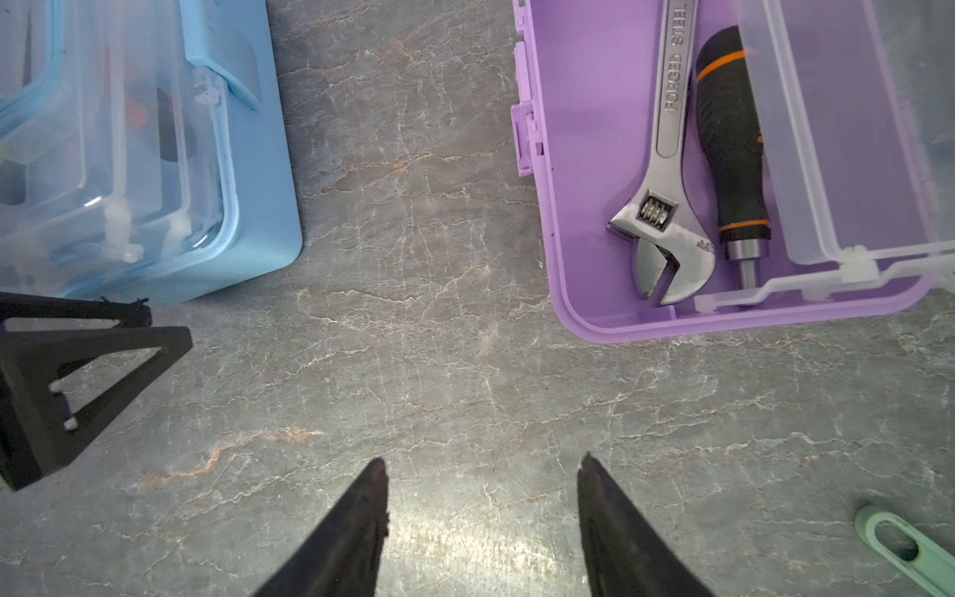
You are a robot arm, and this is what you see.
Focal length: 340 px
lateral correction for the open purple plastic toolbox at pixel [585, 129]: right
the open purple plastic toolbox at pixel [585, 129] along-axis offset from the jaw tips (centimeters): 19.8
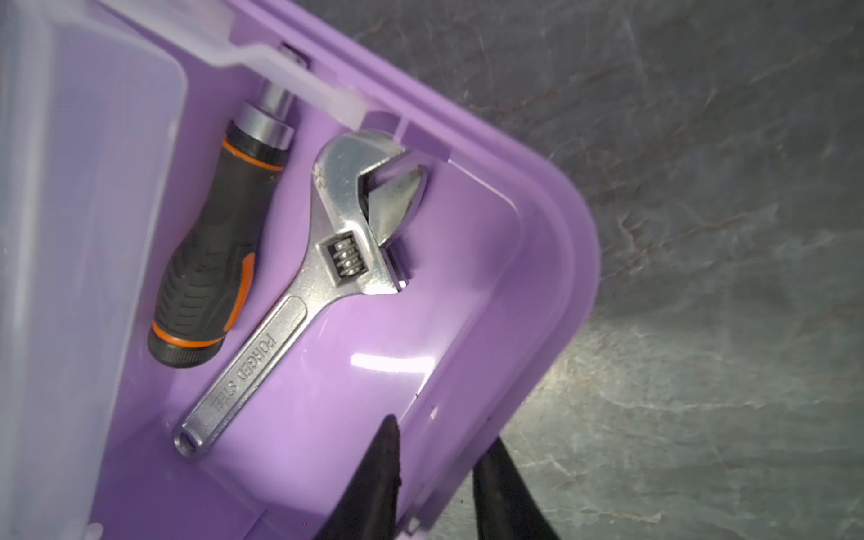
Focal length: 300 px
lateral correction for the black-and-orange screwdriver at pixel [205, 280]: left
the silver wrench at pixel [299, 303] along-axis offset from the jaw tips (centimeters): 5.7
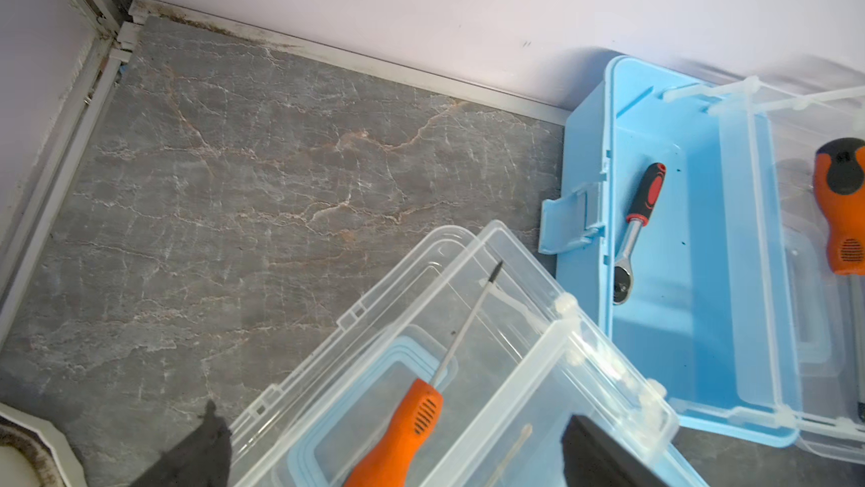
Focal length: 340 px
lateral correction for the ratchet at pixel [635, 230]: right
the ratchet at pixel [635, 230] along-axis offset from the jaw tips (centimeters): 22.7
